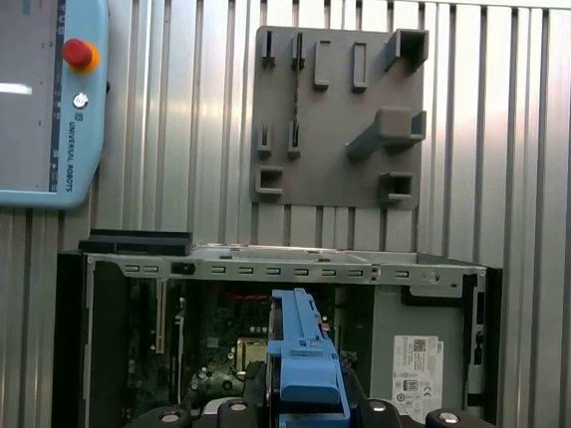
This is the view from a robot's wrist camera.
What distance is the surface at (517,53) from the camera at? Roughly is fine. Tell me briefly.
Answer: The camera sees the surface at (517,53) at a depth of 51 cm.
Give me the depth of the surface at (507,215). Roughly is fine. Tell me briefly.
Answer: In camera coordinates, the surface at (507,215) has a depth of 50 cm.
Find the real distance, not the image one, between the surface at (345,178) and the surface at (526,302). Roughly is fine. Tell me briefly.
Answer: A string stretched from the surface at (345,178) to the surface at (526,302) would measure 28 cm.
